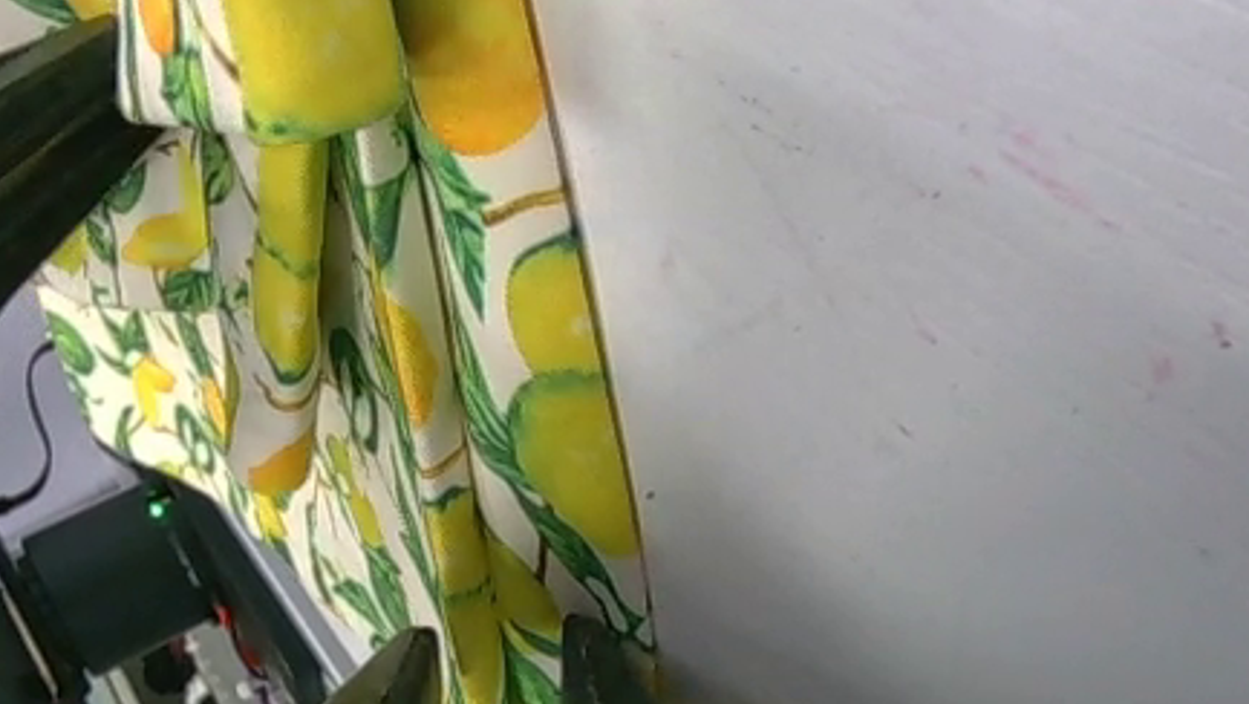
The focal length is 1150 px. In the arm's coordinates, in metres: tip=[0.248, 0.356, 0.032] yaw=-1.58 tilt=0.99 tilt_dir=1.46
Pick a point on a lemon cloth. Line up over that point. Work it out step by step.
Lemon cloth: pixel (373, 289)
Spot straight below the gripper: (540, 626)
Offset right in the picture: about -0.026 m
Offset up in the picture: about 0.040 m
Picture right, in the arm's axes = (cos(yaw), sin(yaw)) = (cos(-1.58), sin(-1.58)) = (-0.009, -1.000)
Picture up, in the arm's axes = (-sin(yaw), cos(yaw)) = (1.000, -0.009)
Move = offset right * picture right + offset up * picture up = -0.026 * (-0.009, -1.000) + 0.040 * (1.000, -0.009) = (0.040, 0.026) m
Goal = tip + move = (0.248, 0.356) + (0.040, 0.026) = (0.288, 0.382) m
Distance to move = sqrt(0.040^2 + 0.026^2) = 0.048 m
Lined up already (within 0.02 m)? 0.048 >= 0.02, so no
